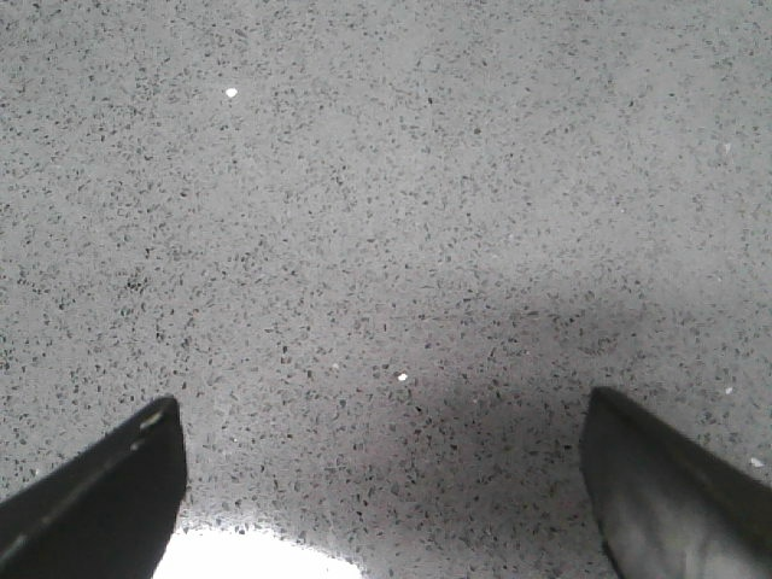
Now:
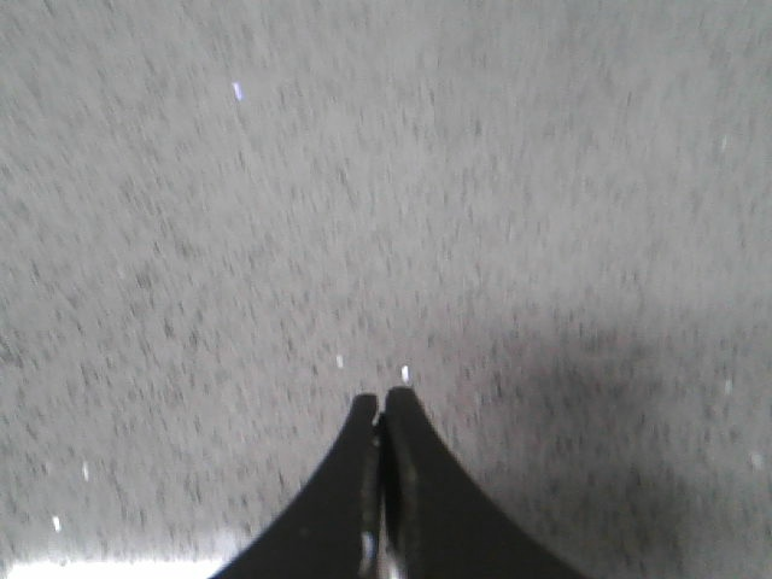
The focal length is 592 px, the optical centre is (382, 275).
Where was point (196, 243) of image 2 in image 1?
[187, 247]
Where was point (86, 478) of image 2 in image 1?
hidden
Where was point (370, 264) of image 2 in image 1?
[368, 270]
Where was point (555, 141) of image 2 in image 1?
[555, 146]
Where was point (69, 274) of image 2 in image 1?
[54, 279]
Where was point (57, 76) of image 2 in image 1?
[46, 78]
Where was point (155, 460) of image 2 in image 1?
hidden
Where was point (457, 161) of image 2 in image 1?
[456, 165]
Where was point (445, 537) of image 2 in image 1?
on the gripper
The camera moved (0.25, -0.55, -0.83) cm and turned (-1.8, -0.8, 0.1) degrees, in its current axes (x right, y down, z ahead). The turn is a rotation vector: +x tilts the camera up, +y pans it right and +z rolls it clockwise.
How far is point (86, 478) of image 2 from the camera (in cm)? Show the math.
Same point in image 1: hidden, so can't triangulate
Depth ≈ 24.3 cm
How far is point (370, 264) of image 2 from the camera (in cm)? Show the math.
Same point in image 1: (368, 270)
Lens distortion: small
With the camera's turn undone = (368, 270) rotated by (1.8, 0.8, -0.1) degrees = (376, 251)
Disparity in y = 251 - 264 = -13 px
Pixels from centre = 251 - 275 = -24 px
Depth = (focal length · move down - pixels from centre · move ahead) / disparity = (592 · (-0.55) - (-24) · (-0.83)) / (-13) = (-325.6 - 19.92) / (-13) = -345.52 / (-13) = 26.6 cm
